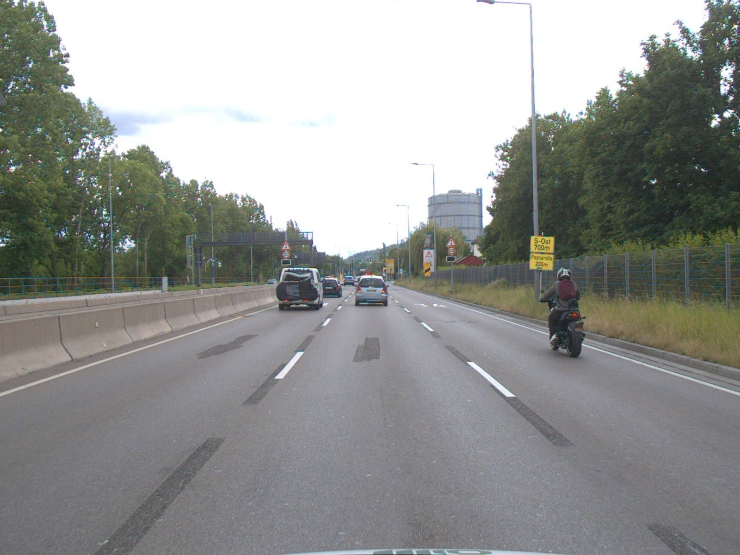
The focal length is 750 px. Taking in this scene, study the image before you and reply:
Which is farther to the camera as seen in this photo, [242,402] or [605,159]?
[605,159]

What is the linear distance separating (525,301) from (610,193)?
48.1 ft

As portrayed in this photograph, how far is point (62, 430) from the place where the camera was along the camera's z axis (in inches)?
294

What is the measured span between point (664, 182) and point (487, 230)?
43874 millimetres

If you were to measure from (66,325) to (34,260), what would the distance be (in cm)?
5014

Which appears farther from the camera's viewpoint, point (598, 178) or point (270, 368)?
point (598, 178)

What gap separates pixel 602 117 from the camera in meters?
43.4

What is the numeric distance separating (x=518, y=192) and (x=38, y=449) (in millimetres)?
58121

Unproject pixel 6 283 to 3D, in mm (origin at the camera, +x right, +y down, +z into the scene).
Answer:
(-28212, 468, 58865)

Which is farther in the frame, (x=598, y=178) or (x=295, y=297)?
(x=598, y=178)

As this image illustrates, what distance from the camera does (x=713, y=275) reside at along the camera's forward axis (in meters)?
21.8

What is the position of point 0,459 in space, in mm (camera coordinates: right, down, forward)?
(-3079, 1442, 6338)

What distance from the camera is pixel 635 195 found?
39110 mm

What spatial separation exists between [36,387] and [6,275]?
2072 inches

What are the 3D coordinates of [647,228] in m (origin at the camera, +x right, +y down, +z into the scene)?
(13.77, -2.32, 36.64)

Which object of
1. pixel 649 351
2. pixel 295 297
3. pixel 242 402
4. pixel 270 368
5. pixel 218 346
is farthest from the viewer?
pixel 295 297

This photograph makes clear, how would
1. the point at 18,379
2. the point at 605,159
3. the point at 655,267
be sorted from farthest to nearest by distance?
1. the point at 605,159
2. the point at 655,267
3. the point at 18,379

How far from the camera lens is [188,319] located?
73.3 ft

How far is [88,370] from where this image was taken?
1215 centimetres

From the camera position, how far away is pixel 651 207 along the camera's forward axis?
37884 mm

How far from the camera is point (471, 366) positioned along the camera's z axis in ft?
41.9

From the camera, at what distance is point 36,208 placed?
58.7 m

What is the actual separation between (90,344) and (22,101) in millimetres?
36627
